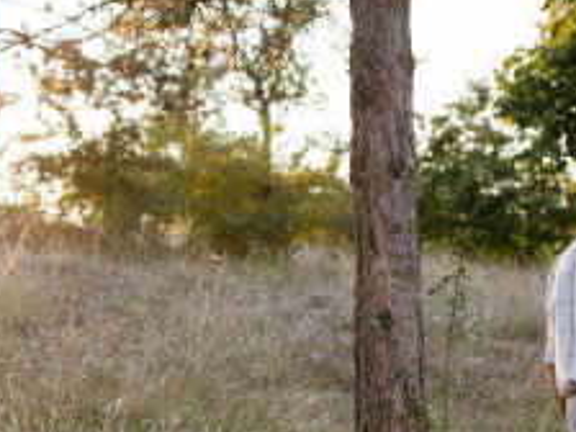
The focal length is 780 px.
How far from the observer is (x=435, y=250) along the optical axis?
17672mm

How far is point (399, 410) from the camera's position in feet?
13.6

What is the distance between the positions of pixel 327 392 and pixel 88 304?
3431mm

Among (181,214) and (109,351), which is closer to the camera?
(109,351)

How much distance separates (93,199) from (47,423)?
1057 centimetres

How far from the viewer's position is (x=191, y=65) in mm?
5950

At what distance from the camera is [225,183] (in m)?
15.6

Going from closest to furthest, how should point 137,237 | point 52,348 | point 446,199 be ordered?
1. point 52,348
2. point 137,237
3. point 446,199

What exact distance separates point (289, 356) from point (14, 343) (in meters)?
2.41

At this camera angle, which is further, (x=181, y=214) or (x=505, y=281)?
(x=181, y=214)

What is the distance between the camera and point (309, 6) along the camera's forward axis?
597cm

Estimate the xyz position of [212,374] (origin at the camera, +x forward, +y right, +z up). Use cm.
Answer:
(636, -60, -130)

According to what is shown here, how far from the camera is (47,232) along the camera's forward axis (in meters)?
14.4

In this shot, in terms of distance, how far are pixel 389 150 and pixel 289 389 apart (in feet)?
9.31

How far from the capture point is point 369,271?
13.9 ft

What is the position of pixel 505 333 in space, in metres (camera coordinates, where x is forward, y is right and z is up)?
(9.62, 2.80, -1.51)

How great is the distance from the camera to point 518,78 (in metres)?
12.7

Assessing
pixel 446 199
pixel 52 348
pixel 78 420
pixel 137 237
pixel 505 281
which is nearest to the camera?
pixel 78 420

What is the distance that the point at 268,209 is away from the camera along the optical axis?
15.3 m

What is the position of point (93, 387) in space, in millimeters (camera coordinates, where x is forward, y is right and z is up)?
(5629, -1352, -1228)

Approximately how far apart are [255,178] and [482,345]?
25.6 ft

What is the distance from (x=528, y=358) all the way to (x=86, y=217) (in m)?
9.77

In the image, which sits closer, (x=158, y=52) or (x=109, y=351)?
(x=158, y=52)
